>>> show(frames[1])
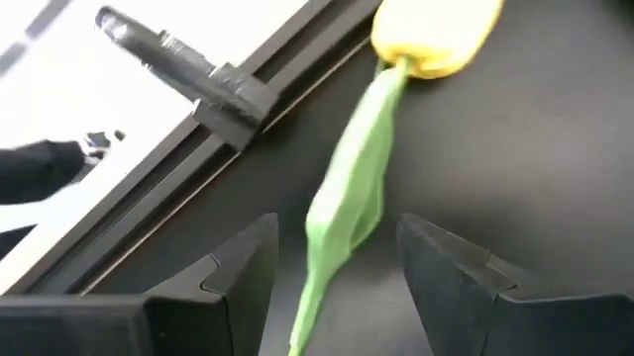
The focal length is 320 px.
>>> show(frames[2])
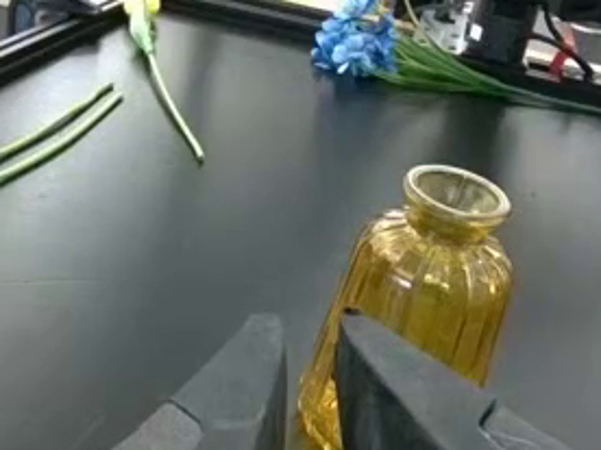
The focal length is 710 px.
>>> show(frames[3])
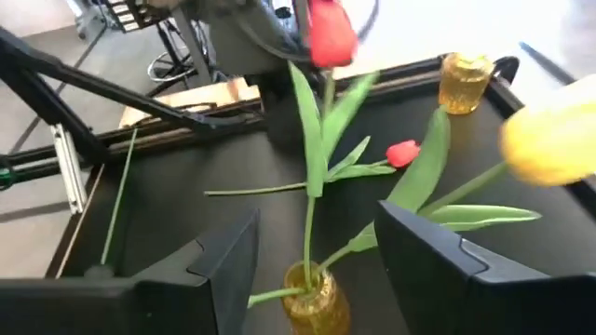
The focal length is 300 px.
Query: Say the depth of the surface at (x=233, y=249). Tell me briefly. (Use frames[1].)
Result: Roughly 3.0 inches from the viewpoint.
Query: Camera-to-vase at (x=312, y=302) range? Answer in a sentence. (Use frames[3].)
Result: It's about 10.2 inches away.
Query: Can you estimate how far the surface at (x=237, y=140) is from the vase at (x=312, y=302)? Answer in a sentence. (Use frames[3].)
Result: My estimate is 14.5 inches.
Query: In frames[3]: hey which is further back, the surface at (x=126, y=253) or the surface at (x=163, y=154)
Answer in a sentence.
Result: The surface at (x=163, y=154) is the more distant one.
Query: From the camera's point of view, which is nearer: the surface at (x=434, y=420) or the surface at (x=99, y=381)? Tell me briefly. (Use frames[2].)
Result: Looks like the surface at (x=434, y=420).
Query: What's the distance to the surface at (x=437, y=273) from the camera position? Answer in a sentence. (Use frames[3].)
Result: I'd estimate 2.8 inches.
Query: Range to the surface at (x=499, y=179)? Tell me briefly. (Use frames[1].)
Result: 4.7 inches.
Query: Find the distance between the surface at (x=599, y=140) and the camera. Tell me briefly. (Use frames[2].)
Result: Roughly 24.5 inches.
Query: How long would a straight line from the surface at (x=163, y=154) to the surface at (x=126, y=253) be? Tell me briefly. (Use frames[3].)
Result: ~7.9 inches
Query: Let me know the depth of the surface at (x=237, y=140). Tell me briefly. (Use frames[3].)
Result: 22.1 inches, roughly.
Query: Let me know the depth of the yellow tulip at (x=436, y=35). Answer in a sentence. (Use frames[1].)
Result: The depth is 4.2 inches.
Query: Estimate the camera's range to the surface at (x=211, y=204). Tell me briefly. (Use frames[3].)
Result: 18.6 inches or so.
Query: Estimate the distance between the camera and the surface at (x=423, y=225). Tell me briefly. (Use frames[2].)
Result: Maybe 9.0 inches.
